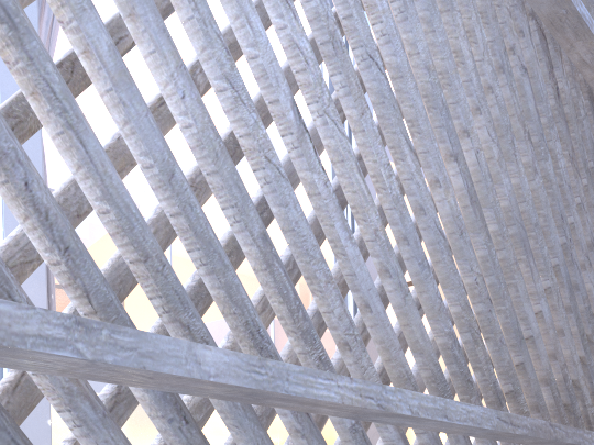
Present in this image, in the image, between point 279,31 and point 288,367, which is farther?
point 279,31

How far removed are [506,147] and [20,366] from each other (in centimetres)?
122

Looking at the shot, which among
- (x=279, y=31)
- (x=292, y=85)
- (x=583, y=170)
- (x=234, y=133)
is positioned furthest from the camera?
(x=583, y=170)

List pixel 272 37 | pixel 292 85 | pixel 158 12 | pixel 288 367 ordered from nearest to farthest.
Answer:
pixel 288 367 → pixel 158 12 → pixel 292 85 → pixel 272 37

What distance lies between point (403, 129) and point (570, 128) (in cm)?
86

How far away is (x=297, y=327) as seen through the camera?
3.31 ft

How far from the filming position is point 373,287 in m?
1.16

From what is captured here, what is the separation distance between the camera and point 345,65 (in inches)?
47.6

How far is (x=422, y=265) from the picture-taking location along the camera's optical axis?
130 cm

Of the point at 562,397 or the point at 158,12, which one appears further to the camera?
the point at 562,397

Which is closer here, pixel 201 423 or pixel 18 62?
pixel 18 62

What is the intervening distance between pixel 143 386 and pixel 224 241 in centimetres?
33

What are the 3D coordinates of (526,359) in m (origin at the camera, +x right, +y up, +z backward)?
(0.41, -0.24, -1.60)

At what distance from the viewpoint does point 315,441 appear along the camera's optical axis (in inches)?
38.8

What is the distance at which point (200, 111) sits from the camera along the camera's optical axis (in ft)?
3.06

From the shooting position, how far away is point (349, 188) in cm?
119

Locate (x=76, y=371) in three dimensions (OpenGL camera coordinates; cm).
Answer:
(-16, -11, -66)

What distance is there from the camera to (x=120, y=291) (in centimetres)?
87

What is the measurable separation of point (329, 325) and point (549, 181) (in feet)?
3.00

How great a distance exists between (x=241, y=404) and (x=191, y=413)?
6 cm

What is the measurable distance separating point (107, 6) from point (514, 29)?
437 centimetres

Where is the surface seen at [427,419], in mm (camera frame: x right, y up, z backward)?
(153, -223, -1044)

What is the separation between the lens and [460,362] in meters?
1.36
